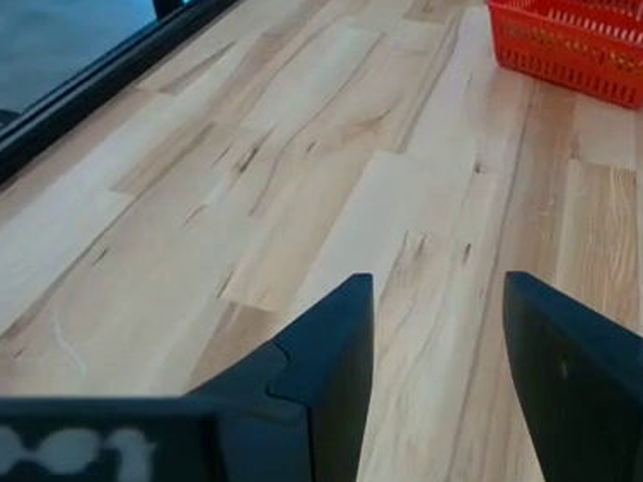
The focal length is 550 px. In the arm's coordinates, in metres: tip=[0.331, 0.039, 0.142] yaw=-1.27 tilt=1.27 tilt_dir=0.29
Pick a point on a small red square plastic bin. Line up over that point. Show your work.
Small red square plastic bin: at (616, 45)
Spot straight below the gripper: below the picture
Gap right in the picture ≈ 0.149 m
Gap up in the picture ≈ 0.304 m
Picture right, in the arm's axes = (cos(yaw), sin(yaw)) = (cos(-1.27), sin(-1.27)) = (0.296, -0.955)
Picture up, in the arm's axes = (-sin(yaw), cos(yaw)) = (0.955, 0.296)
Move = gap right × picture right + gap up × picture up = 0.149 × (0.296, -0.955) + 0.304 × (0.955, 0.296) = (0.334, -0.052) m
Goal = tip + move = (0.331, 0.039) + (0.334, -0.052) = (0.665, -0.013) m
Distance to move = √(0.334² + (-0.052)²) = 0.338 m
Lined up already (within 0.02 m)? 0.338 ≥ 0.02, so no
